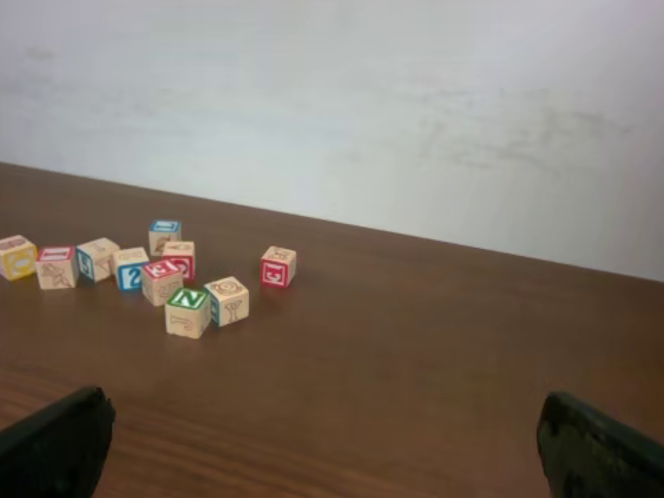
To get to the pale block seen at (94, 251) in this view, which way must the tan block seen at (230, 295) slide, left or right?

left

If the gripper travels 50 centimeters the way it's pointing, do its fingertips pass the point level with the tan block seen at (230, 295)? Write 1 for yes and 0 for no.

1

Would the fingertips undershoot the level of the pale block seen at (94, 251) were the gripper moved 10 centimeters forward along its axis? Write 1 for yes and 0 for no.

1

